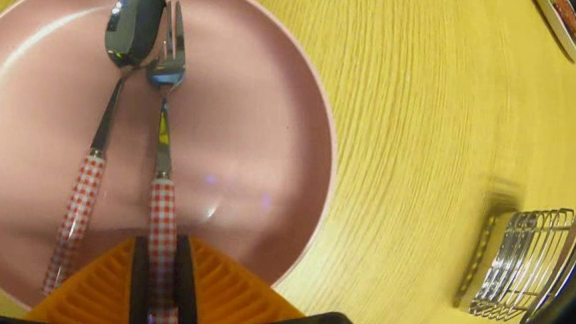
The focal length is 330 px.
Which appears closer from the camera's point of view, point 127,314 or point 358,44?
point 127,314

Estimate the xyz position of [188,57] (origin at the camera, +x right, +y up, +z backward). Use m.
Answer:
(-0.051, 0.063, -0.160)

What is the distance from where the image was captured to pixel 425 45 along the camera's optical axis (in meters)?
0.223

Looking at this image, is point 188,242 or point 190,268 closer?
point 190,268

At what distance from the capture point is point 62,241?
125 millimetres

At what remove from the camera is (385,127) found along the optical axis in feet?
0.657

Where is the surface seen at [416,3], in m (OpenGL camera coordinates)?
(0.119, 0.136, -0.228)

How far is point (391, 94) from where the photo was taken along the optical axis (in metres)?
0.205

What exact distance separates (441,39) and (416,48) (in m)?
0.037

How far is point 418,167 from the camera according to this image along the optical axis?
205 millimetres

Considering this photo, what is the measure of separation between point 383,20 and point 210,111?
0.494 feet

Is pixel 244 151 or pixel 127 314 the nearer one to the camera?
pixel 127 314

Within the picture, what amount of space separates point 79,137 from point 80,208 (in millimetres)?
42

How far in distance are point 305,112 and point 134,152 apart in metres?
0.089

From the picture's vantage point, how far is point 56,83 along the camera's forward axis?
0.443 ft

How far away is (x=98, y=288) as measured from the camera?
0.297 feet

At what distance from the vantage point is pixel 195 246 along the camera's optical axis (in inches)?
5.28

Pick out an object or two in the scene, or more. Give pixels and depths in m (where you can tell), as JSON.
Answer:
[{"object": "yellow round table", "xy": [398, 73], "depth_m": 0.210}, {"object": "fork", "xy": [164, 111], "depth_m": 0.151}, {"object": "wire cutlery holder", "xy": [528, 263]}, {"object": "pink plate", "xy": [17, 123], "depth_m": 0.126}, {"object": "spoon", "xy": [118, 82], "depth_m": 0.146}]
